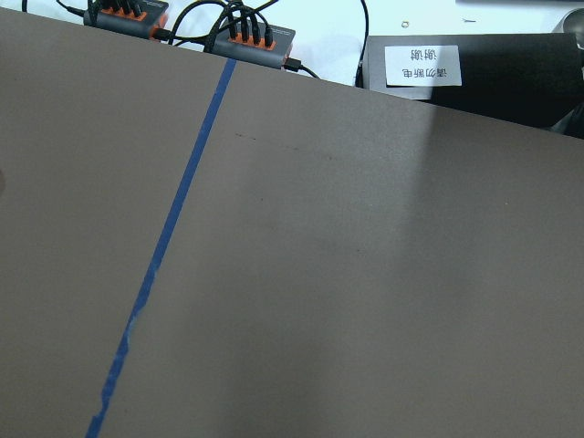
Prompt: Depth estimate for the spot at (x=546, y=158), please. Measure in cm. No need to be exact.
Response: Around 39 cm.

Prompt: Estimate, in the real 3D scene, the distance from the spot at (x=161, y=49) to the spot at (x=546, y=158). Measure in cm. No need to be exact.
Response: Looks like 40 cm.

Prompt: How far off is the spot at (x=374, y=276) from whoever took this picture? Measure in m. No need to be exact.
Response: About 0.38 m.

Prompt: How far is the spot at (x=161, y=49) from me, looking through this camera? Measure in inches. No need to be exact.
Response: Looks like 17 in.

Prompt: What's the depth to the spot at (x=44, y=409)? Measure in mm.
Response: About 361 mm from the camera.

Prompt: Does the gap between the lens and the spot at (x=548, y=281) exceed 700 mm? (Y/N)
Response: N

